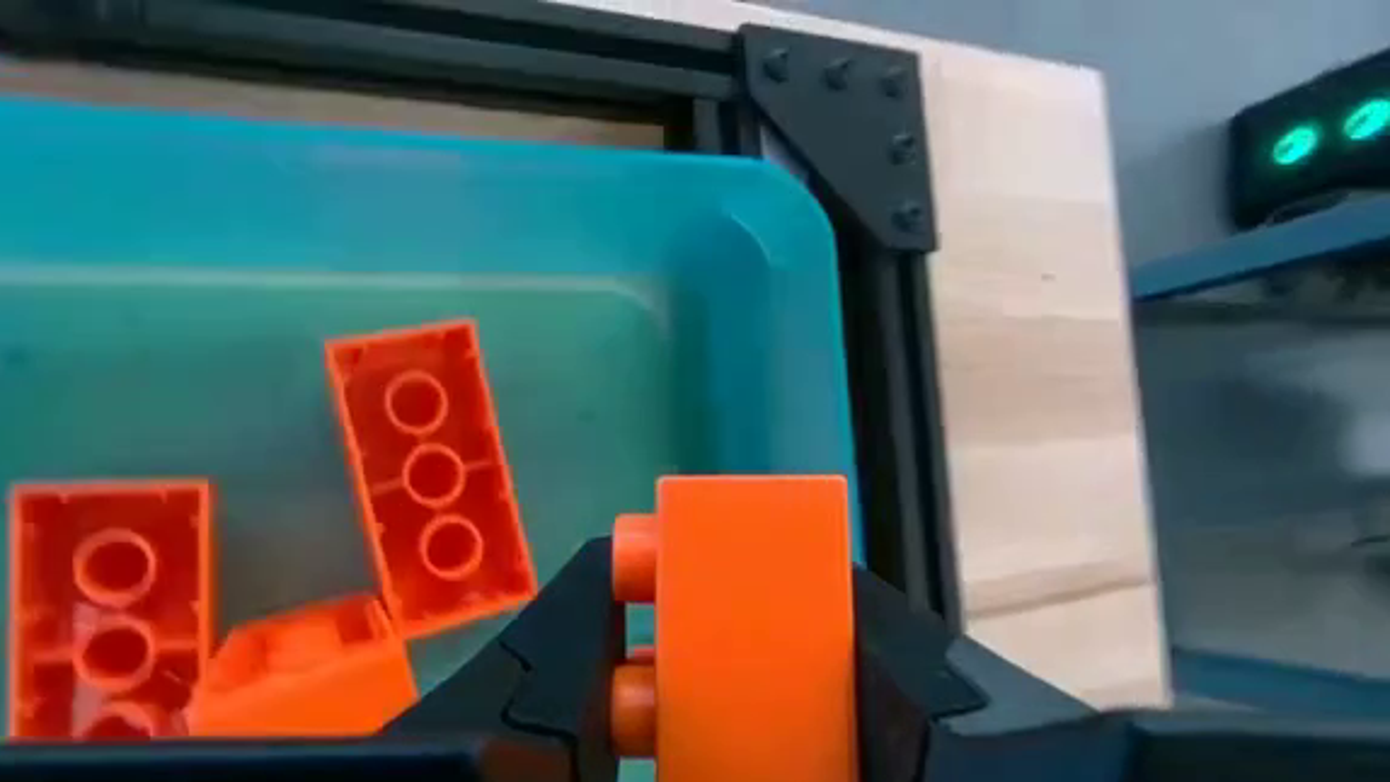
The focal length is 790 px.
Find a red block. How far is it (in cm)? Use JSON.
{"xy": [408, 374], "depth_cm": 16.8}
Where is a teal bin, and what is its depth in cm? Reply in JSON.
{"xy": [112, 262], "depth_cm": 17.3}
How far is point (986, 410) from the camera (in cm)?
27.0
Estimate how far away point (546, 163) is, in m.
0.147
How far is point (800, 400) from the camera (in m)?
0.186
